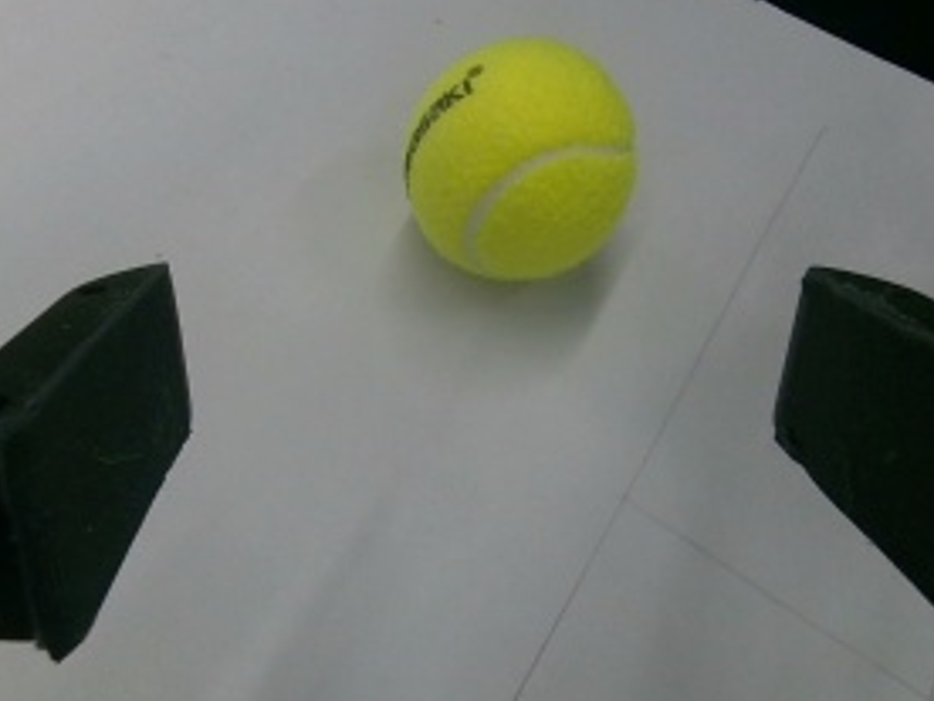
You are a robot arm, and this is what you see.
**Question:** Grasp planning: width of the yellow-green tennis ball seen at (522, 123) (cm)?
**Answer:** The yellow-green tennis ball seen at (522, 123): about 6.1cm.

**Question:** Tell me how far into the scene the yellow-green tennis ball seen at (522, 123) sits, measured from the camera. Give it in cm.
**Answer:** The camera is 18.2cm from the yellow-green tennis ball seen at (522, 123).

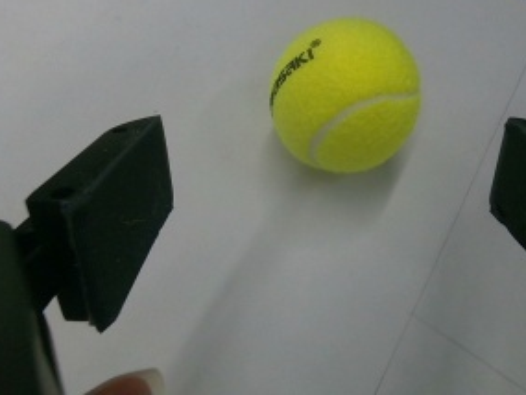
**Question:** Tell me how far into the scene the yellow-green tennis ball seen at (346, 80) sits, measured from the camera. Give it in cm.
**Answer:** The camera is 14.8cm from the yellow-green tennis ball seen at (346, 80).

